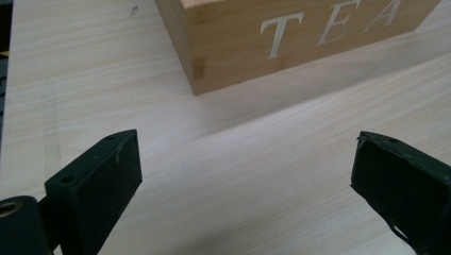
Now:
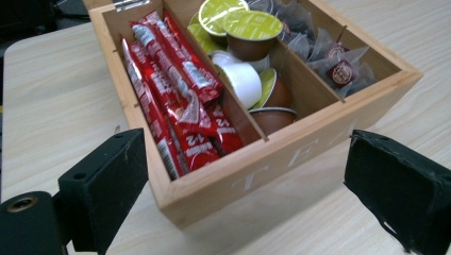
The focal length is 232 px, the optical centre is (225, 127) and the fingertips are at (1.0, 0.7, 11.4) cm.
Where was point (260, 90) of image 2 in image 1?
out of view
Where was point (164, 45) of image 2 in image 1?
out of view
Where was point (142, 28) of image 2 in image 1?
out of view
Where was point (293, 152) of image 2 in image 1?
[330, 7]
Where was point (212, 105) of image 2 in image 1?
out of view
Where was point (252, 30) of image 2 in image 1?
out of view
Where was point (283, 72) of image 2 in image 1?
out of view
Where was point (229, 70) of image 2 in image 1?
out of view
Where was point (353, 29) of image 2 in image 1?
out of view
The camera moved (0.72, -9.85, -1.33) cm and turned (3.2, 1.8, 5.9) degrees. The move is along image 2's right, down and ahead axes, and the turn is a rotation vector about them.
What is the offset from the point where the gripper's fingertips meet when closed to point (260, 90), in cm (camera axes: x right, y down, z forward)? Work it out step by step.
In image 1: out of view, so can't triangulate
Estimated depth ≈ 20.1 cm
Right of the camera = (x - centre x) · depth / focal length = (260 - 225) · 20.1 / 232 = 3.0 cm
Down from the camera = (y - centre y) · depth / focal length = (90 - 127) · 20.1 / 232 = -3.2 cm
Offset = (right, down, depth) - fingertips = (3.0, -3.2, 20.1) - (1.0, 0.7, 11.4) = (2.0, -3.9, 8.7) cm
Between the fingers? no
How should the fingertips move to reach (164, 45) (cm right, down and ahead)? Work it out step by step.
In image 1: out of view, so can't triangulate
Estimated depth ≈ 21.2 cm
Right of the camera = (x - centre x) · depth / focal length = (164 - 225) · 21.2 / 232 = -5.6 cm
Down from the camera = (y - centre y) · depth / focal length = (45 - 127) · 21.2 / 232 = -7.5 cm
Offset = (right, down, depth) - fingertips = (-5.6, -7.5, 21.2) - (1.0, 0.7, 11.4) = (-6.6, -8.2, 9.8) cm
Between the fingers? no
